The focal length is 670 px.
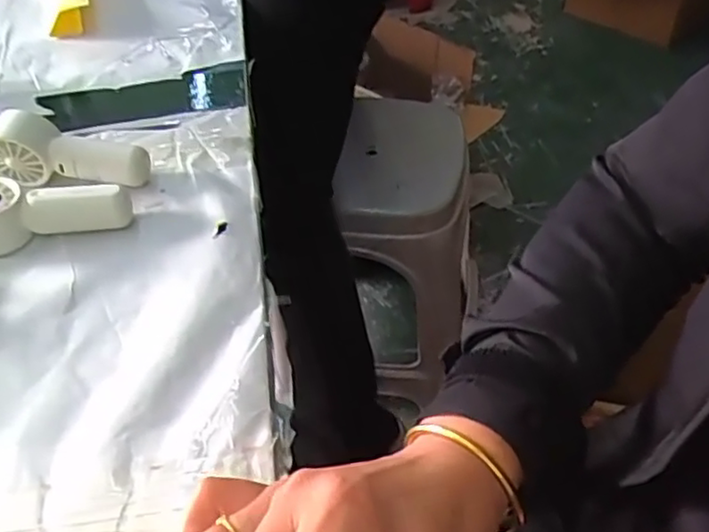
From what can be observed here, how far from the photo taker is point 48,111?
1.897ft

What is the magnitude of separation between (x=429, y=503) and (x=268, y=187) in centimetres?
59.6

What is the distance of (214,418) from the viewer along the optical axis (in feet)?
1.181

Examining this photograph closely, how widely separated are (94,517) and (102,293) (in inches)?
5.83

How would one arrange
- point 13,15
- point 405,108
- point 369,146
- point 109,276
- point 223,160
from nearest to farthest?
point 109,276, point 223,160, point 13,15, point 369,146, point 405,108

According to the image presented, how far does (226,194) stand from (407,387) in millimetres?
690

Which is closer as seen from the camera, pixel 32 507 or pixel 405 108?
pixel 32 507

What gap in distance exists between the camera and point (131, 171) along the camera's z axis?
19.49 inches

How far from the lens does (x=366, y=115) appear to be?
1036 mm

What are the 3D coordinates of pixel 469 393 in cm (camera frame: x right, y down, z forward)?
(5.6, 6.1, 31.9)

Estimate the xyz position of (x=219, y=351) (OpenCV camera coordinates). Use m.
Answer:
(-0.079, 0.050, 0.394)

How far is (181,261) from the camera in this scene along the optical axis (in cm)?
44.1

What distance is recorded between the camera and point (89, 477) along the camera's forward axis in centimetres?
33.8

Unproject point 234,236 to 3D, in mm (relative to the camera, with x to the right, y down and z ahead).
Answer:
(-81, -20, 453)

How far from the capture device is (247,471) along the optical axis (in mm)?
341

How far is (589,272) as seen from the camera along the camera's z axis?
0.348 metres

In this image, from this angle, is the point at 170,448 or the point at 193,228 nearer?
the point at 170,448

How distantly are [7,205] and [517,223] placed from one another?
1236mm

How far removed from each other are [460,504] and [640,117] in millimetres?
1890

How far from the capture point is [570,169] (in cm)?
179.5

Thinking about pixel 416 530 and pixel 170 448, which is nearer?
pixel 416 530

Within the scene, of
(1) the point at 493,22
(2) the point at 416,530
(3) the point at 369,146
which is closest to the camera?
(2) the point at 416,530

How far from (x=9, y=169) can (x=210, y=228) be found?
0.521 ft
